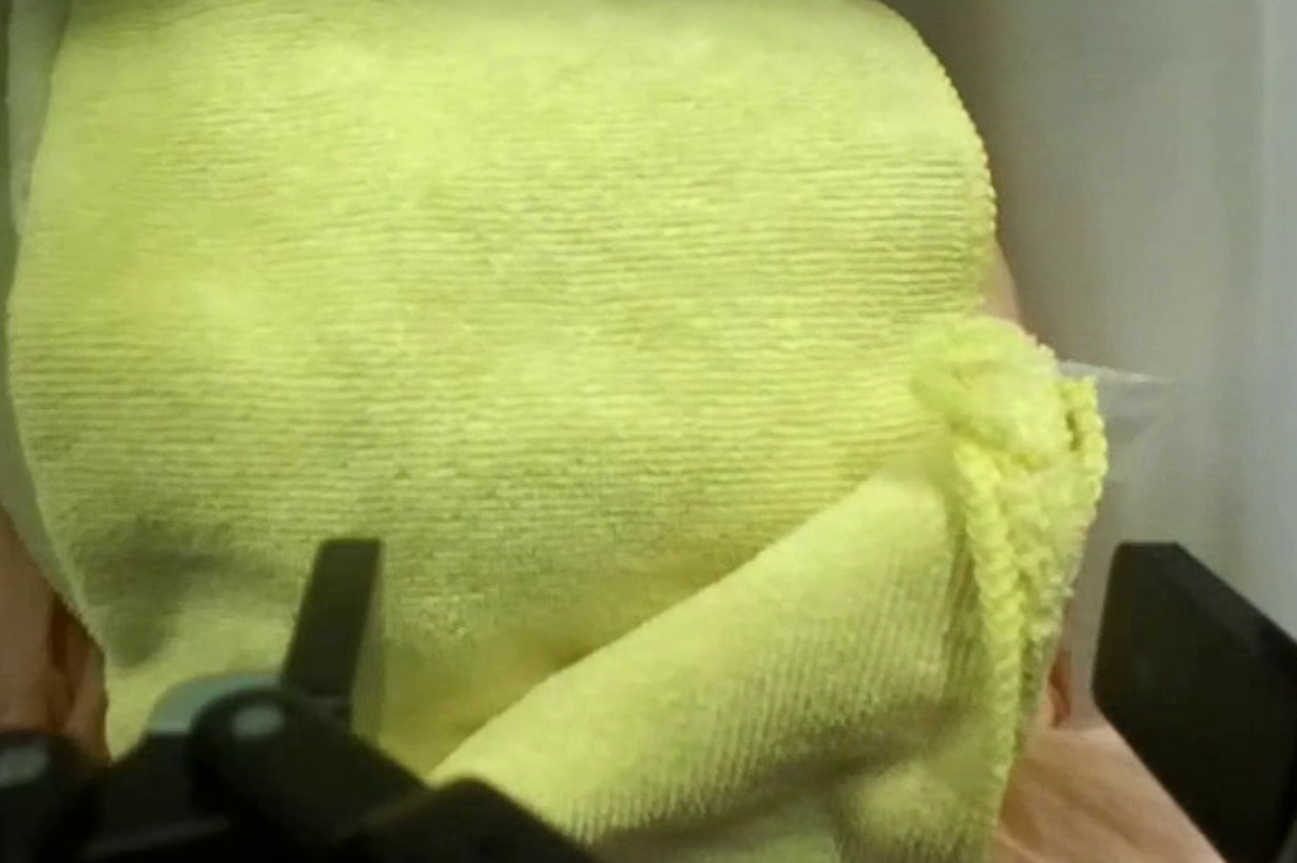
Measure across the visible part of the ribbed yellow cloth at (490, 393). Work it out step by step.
Actual size ≈ 17.5 cm
Endpoints: (5, 314), (1102, 493)
Apparent size = √((1102 − 5)² + (493 − 314)²) = 1112 px
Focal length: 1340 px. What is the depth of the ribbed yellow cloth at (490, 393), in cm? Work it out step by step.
Depth = focal length × actual size / apparent size = 1340 × 17.5 / 1112 = 21.1 cm
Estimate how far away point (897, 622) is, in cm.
19.0
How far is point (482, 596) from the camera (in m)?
0.219
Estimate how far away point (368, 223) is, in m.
0.217
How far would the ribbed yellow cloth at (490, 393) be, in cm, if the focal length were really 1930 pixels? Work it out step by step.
Depth = focal length × actual size / apparent size = 1930 × 17.5 / 1112 = 30.4 cm
